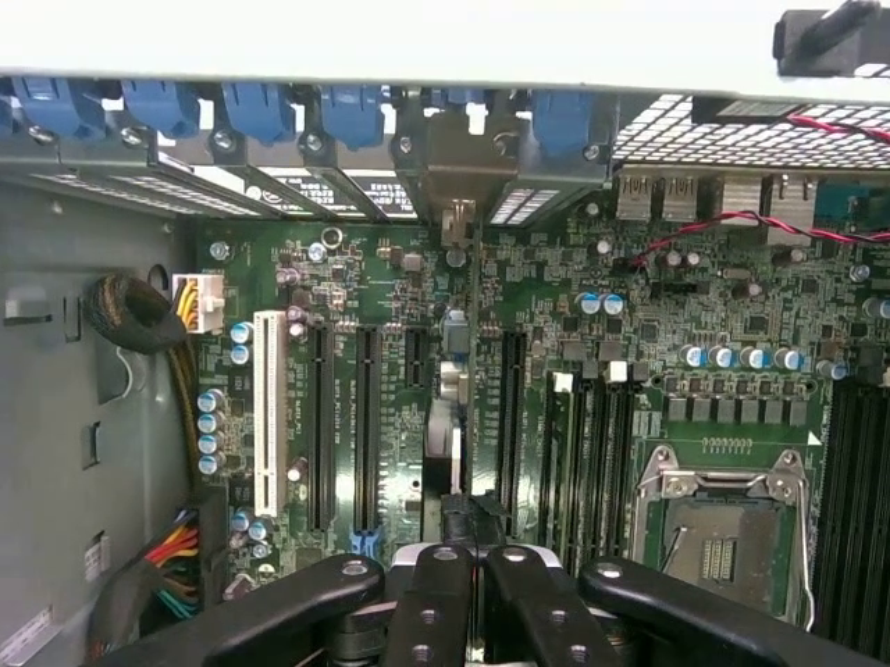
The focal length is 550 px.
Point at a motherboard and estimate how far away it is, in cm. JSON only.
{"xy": [629, 395], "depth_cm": 23.1}
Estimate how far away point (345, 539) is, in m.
0.243
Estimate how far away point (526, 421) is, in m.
0.237
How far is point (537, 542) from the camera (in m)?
0.241
